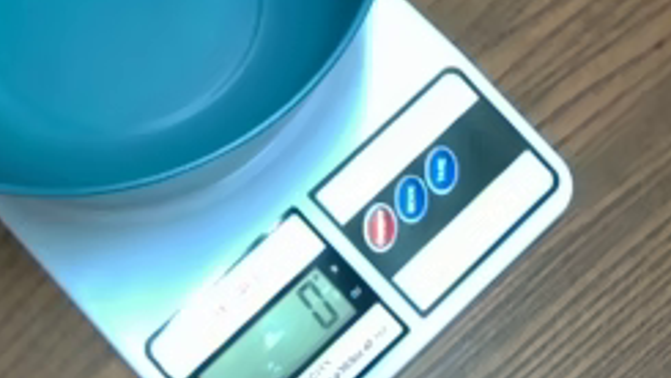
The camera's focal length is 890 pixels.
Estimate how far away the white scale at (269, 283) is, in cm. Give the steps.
True span: about 15.2 cm
Opposite edges: (118, 353), (458, 51)
Span in the image = sqrt((458 - 118)^2 + (353 - 51)^2) = 455 px
Distance from the camera = focal length * true span / span in the image = 890 * 15.2 / 455 = 29.7 cm
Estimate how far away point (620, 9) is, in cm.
33.1
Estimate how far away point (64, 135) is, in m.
0.280
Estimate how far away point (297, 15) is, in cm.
28.2
